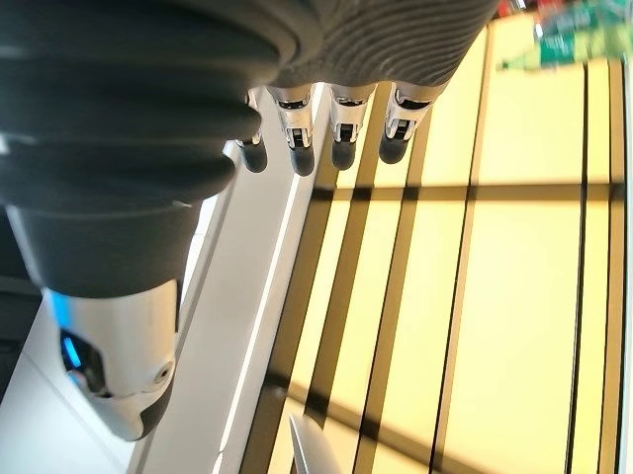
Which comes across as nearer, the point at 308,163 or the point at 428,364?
the point at 308,163

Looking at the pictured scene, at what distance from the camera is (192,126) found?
0.06m

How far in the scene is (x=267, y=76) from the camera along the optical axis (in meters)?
0.07

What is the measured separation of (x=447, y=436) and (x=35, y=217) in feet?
2.80

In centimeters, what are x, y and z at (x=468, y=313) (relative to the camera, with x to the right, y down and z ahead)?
(39.4, 14.5, 74.0)

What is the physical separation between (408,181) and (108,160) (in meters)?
0.93

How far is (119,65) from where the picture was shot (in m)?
0.05

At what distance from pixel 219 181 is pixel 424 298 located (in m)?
0.82

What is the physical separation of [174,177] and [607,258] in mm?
851

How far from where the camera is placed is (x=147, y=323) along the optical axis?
10.2 cm

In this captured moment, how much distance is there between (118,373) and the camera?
0.12 meters

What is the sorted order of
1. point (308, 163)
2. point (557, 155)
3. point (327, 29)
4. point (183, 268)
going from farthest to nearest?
point (557, 155) → point (308, 163) → point (183, 268) → point (327, 29)

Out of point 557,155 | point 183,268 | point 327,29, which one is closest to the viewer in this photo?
point 327,29

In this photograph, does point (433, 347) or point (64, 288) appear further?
point (433, 347)

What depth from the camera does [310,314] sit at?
95.7cm

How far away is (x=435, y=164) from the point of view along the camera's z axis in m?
0.87

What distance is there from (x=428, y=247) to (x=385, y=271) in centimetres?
13.0

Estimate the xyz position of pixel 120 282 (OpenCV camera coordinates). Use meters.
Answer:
(-0.048, 0.008, 0.083)

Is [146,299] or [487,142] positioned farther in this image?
[487,142]

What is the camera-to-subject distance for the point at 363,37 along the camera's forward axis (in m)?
0.08

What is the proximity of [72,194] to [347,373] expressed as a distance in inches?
34.87

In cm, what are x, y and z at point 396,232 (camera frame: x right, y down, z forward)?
(26.8, -5.5, 88.4)

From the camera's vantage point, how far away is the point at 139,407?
14.5 cm
